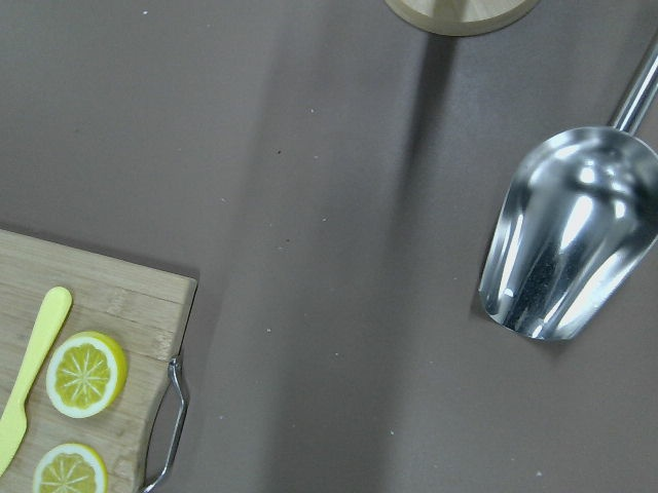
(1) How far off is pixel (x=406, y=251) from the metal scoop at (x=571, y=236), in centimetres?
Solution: 11.4
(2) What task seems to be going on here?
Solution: It looks like some kind of food or drink preparation, though no action is clearly under way.
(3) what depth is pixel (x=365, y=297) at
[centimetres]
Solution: 36.5
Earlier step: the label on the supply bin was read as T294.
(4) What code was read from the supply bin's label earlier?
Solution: The label read T294.
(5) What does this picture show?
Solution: It shows a tabletop seen from above, with a metal scoop on the right and a wooden board holding lemon pieces and a yellow utensil at the lower left.
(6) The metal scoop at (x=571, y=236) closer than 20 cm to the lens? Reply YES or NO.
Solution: NO.
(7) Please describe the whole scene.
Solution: A shiny metal scoop lies on the right side of a plain grey-brown surface. At the lower left is a wooden board with a metal handle, holding two lemon halves or slices and a pale yellow utensil that looks like a knife or spreader. Part of a round, light-coloured object shows at the top edge.
